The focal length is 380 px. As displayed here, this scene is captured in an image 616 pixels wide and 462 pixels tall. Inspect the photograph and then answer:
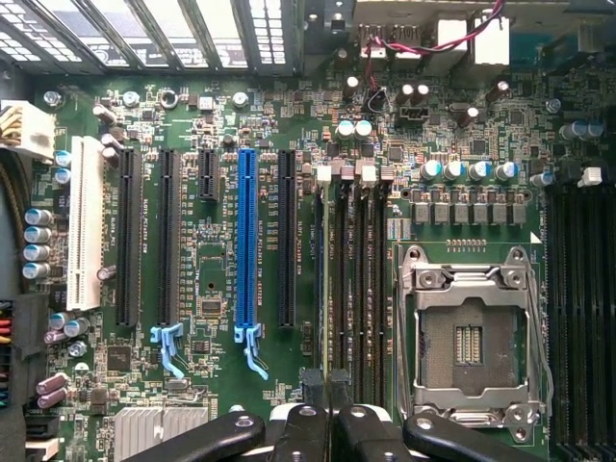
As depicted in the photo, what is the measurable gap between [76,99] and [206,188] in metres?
0.089

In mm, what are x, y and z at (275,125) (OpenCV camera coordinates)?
(-17, -60, 206)

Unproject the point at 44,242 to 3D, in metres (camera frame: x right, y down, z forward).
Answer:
(-0.137, 0.003, 0.196)

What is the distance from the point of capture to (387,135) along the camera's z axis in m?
0.207

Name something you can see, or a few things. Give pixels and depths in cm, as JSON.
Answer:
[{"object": "processor socket", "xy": [469, 337], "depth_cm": 20.0}]

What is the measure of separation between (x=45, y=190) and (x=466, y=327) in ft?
0.774

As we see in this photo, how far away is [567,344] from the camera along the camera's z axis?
0.662ft

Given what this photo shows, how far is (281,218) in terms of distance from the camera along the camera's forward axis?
0.648ft

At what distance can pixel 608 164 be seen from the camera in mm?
209

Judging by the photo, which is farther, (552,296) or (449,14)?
(552,296)

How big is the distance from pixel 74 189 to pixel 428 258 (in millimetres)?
186

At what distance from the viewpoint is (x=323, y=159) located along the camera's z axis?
8.08 inches

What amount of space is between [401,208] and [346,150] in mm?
43

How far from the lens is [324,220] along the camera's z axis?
19.0 centimetres

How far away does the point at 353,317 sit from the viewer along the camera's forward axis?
0.199 meters

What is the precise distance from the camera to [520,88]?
210 millimetres
